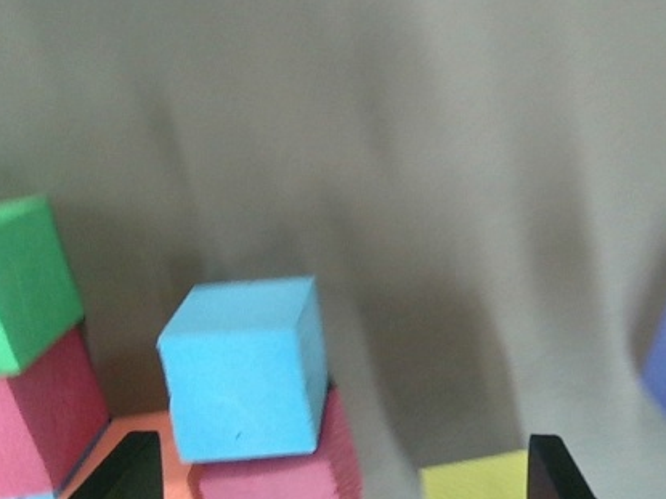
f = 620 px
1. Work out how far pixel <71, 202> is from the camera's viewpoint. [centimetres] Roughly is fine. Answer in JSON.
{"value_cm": 31}
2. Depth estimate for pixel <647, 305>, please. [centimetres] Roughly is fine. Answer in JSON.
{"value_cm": 30}
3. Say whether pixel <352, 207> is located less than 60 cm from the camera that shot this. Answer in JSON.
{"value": true}
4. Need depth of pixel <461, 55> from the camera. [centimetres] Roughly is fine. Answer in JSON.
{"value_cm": 27}
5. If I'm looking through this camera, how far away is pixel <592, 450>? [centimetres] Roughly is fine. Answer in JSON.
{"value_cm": 33}
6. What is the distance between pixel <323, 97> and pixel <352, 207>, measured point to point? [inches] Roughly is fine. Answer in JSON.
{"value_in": 2}
